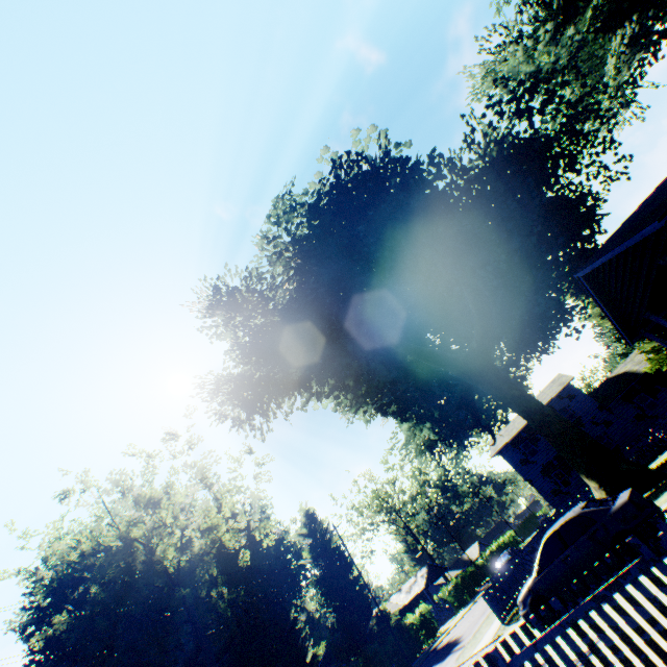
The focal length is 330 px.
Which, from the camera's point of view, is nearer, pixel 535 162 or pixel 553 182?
pixel 553 182

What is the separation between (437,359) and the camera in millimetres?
20609

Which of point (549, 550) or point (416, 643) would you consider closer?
point (549, 550)

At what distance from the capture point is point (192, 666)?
1720 inches

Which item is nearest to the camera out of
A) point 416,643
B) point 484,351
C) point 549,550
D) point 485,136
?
point 549,550

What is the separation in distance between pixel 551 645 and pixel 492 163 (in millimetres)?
20414

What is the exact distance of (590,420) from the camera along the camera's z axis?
104 feet

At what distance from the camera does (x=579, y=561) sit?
8.96 m

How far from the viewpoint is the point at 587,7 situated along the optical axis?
80.7 ft

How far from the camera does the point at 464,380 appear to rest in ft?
82.9

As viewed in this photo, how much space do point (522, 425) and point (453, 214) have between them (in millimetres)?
26590

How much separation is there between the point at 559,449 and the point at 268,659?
59.9 metres

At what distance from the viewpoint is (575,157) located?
667 inches

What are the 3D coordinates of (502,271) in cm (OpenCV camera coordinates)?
(1143, -418, 2250)

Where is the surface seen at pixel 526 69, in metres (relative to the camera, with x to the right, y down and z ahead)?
(9.59, -13.11, 16.55)

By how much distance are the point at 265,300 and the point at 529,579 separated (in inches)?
661

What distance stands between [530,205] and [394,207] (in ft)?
27.2

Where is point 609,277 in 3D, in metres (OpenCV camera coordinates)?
(10.39, -2.10, 12.57)

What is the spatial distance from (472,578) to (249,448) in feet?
176

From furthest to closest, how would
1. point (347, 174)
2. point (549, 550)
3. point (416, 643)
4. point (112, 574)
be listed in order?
point (416, 643)
point (112, 574)
point (347, 174)
point (549, 550)

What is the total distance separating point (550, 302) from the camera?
58.6ft

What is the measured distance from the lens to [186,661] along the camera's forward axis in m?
43.5

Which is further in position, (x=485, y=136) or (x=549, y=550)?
(x=485, y=136)
